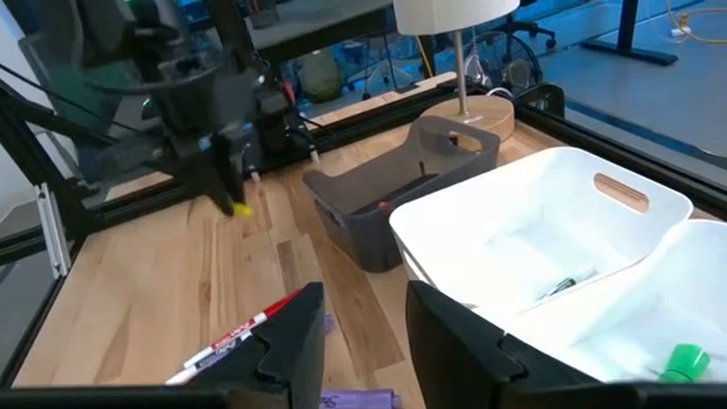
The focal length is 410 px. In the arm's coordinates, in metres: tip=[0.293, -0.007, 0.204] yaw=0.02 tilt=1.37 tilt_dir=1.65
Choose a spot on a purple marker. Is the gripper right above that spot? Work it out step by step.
Purple marker: at (341, 402)
Where the gripper would land: below the image
Error right in the image ~ -0.062 m
Error up in the image ~ 0.111 m
Image right, in the arm's axes = (cos(yaw), sin(yaw)) = (cos(0.02), sin(0.02)) = (1.000, 0.020)
Image up, in the arm's axes = (-sin(yaw), cos(yaw)) = (-0.020, 1.000)
Move = error right * image right + error up * image up = -0.062 * (1.000, 0.020) + 0.111 * (-0.020, 1.000) = (-0.064, 0.110) m
New position = tip + move = (0.293, -0.007) + (-0.064, 0.110) = (0.229, 0.103) m
Distance to move = sqrt((-0.064)**2 + 0.110**2) = 0.127 m
Lined up (within 0.02 m)? 0.127 >= 0.02, so no
